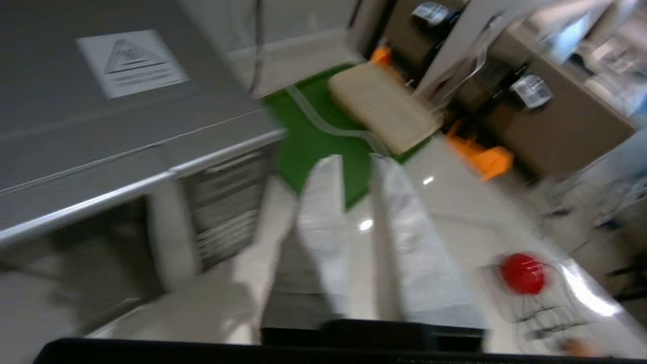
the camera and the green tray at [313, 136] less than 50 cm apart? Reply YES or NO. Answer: NO
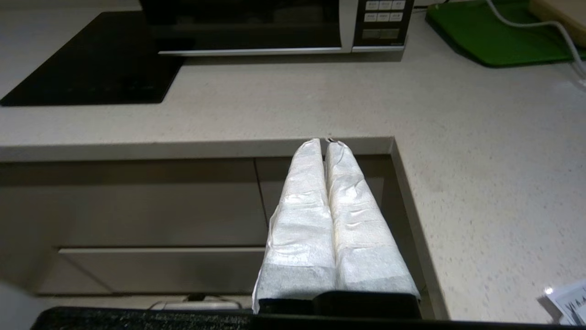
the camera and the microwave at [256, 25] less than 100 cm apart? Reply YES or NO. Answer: YES
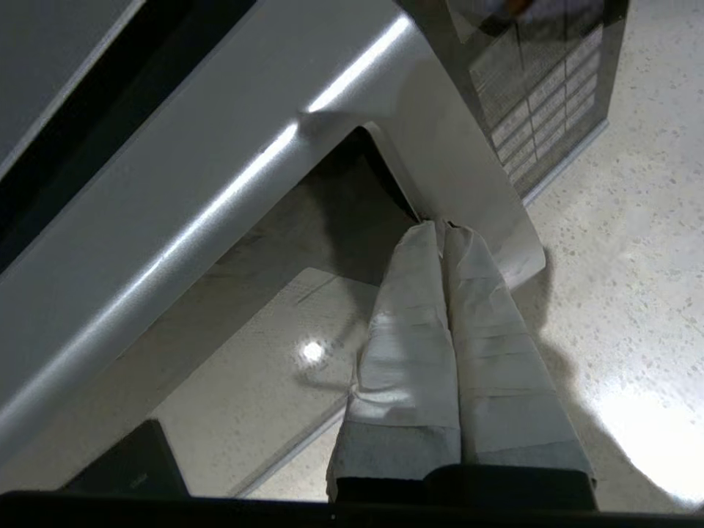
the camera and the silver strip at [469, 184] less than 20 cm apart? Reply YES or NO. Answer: YES
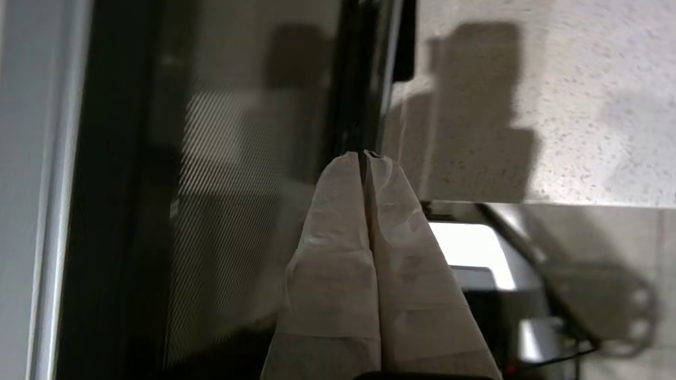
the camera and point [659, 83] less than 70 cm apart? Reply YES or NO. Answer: YES
